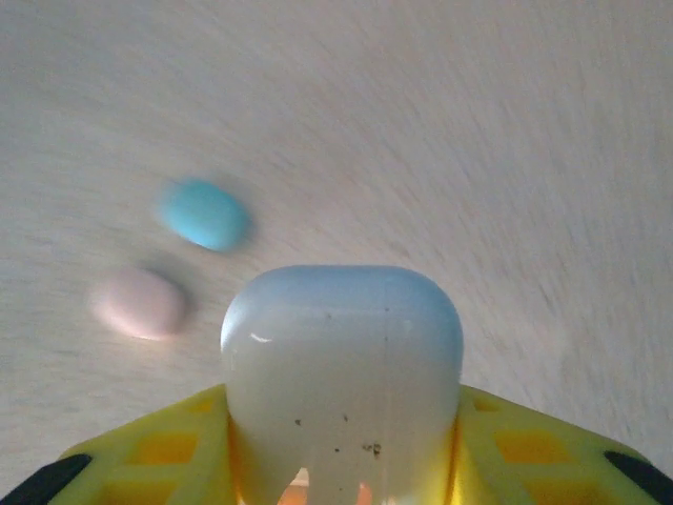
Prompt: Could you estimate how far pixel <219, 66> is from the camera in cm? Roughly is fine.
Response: Around 33 cm.

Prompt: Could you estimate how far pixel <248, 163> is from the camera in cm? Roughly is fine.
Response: Around 31 cm.

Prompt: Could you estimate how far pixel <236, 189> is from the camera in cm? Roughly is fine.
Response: Around 31 cm.

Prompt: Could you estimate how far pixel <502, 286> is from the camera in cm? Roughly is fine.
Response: Around 27 cm.

